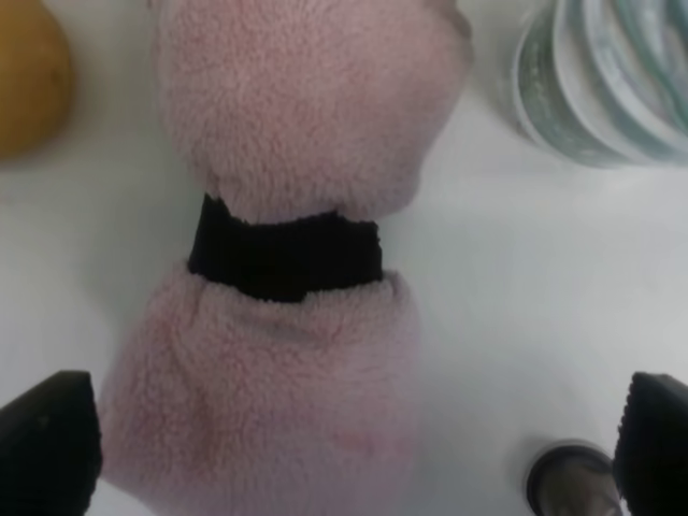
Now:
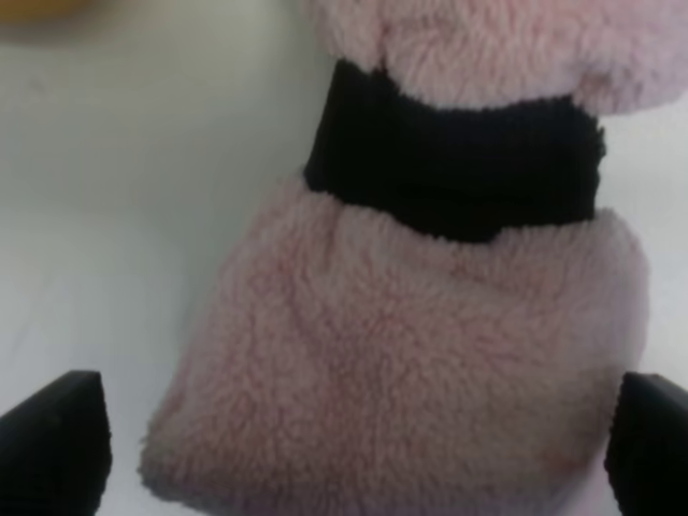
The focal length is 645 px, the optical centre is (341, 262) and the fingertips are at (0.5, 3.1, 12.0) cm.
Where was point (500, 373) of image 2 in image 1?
[297, 385]
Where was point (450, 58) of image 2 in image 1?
[247, 200]
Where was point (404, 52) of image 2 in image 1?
[226, 193]
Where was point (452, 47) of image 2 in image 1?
[246, 194]
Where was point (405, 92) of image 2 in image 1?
[232, 215]
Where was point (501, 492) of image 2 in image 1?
[307, 462]
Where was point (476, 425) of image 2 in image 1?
[285, 419]
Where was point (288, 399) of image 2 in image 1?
[168, 409]
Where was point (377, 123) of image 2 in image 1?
[223, 229]
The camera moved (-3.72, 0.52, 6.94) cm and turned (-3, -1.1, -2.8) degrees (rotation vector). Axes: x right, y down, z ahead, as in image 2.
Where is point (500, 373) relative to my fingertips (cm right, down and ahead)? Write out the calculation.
Same point in image 1: (297, 385)
Lens distortion: small
With the camera's turn undone = (297, 385) rotated by (3, 1.1, 2.8) degrees = (305, 348)
Disparity in x = 305 − 500 = -195 px
Pixels from centre = 305 − 341 = -36 px
Depth = (focal length × move right − pixels from centre × move ahead) ÷ disparity = (645 × (-3.72) − (-36) × 6.94) ÷ (-195) = (-2399.4 − (-249.84)) ÷ (-195) = -2149.56 ÷ (-195) = 11.0 cm
Right of the camera = (x − centre x) × depth ÷ focal length = (500 − 341) × 11.0 ÷ 645 = 2.7 cm
Down from the camera = (y − centre y) × depth ÷ focal length = (373 − 262) × 11.0 ÷ 645 = 1.9 cm
From the fingertips = (right, down, depth) − fingertips = (2.7, 1.9, 11.0) − (0.5, 3.1, 12.0) = (2.2, -1.2, -1.0) cm
Is that point where the fingertips would close? maybe
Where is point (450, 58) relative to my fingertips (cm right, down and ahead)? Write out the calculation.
Same point in image 1: (247, 200)
Lens distortion: small
With the camera's turn undone = (247, 200) rotated by (3, 1.1, 2.8) degrees = (263, 162)
Disparity in x = 263 − 450 = -187 px
Pixels from centre = 263 − 341 = -78 px
Depth = (focal length × move right − pixels from centre × move ahead) ÷ disparity = (645 × (-3.72) − (-78) × 6.94) ÷ (-187) = (-2399.4 − (-541.32)) ÷ (-187) = -1858.08 ÷ (-187) = 9.9 cm
Right of the camera = (x − centre x) × depth ÷ focal length = (450 − 341) × 9.9 ÷ 645 = 1.7 cm
Down from the camera = (y − centre y) × depth ÷ focal length = (58 − 262) × 9.9 ÷ 645 = -3.1 cm
From the fingertips = (right, down, depth) − fingertips = (1.7, -3.1, 9.9) − (0.5, 3.1, 12.0) = (1.2, -6.2, -2.1) cm
Is that point where the fingertips would close? no
